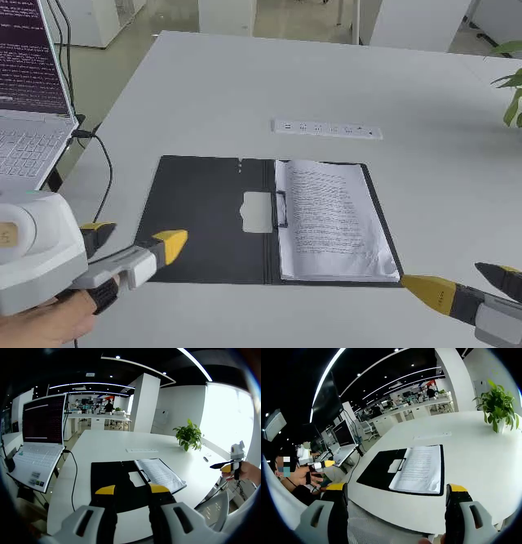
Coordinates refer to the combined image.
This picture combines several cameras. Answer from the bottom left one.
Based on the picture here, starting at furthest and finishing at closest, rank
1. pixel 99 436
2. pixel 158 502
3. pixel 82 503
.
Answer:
pixel 99 436 > pixel 82 503 > pixel 158 502

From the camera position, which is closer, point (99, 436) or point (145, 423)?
point (99, 436)

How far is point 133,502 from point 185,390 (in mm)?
3641

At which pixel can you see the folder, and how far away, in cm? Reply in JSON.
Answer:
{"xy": [119, 482], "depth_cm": 34.4}

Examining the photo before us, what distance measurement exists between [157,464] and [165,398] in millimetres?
3846

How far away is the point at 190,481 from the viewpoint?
15.71 inches

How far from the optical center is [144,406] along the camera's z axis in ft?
9.097

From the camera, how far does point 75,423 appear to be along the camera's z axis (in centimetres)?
260.5

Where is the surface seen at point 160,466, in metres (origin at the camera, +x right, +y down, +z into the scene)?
(0.170, 0.123, 0.485)

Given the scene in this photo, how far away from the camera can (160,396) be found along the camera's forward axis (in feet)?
11.655

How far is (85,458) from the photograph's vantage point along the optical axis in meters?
0.435

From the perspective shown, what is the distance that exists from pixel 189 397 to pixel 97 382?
512.5 cm

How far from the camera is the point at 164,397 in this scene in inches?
129.57

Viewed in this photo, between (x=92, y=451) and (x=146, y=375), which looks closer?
(x=92, y=451)

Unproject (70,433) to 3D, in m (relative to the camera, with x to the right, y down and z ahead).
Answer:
(-1.981, -0.406, 2.268)

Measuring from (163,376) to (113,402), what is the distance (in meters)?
3.622

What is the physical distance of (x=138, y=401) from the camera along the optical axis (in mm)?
2686

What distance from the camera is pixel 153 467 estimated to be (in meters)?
0.472
